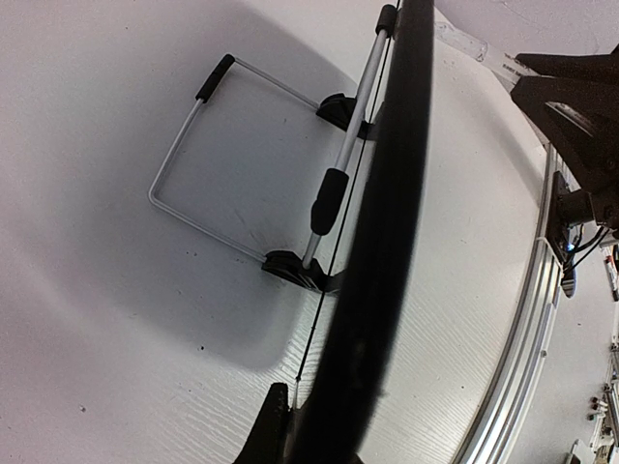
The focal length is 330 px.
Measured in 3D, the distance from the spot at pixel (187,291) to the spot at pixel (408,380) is 0.215 m.
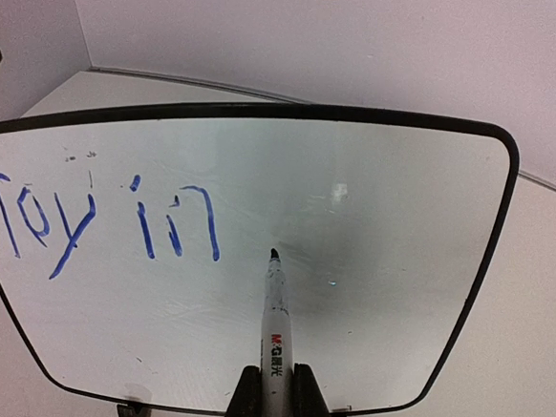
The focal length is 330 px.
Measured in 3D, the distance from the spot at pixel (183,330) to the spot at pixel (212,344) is 0.019 m.
